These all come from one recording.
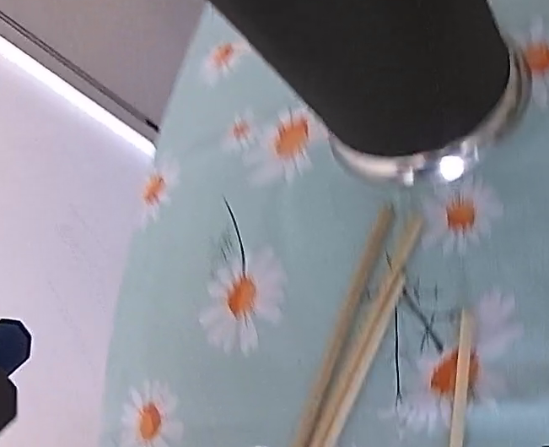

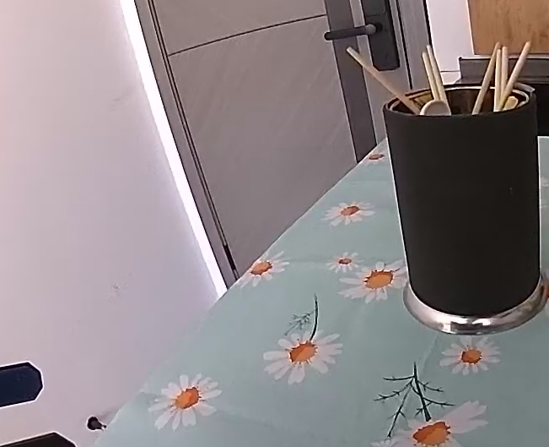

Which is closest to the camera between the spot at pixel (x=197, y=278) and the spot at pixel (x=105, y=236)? spot at pixel (x=105, y=236)
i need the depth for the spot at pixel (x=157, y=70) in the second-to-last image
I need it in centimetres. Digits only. 152.9
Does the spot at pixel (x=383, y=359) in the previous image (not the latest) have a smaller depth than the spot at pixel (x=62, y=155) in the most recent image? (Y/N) Y
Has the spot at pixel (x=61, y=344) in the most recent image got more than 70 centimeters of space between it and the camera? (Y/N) Y
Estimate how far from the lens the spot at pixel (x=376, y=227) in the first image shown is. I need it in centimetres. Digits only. 25.9
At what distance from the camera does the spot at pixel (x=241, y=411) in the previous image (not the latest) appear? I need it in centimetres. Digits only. 26.0
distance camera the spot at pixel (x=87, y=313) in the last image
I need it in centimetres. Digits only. 157.5
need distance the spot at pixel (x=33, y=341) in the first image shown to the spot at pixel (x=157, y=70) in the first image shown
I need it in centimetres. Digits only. 85.7
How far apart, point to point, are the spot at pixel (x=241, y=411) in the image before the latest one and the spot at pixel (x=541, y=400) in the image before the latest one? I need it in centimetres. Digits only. 15.4
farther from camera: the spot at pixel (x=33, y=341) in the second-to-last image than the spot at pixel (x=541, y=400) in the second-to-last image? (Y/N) Y
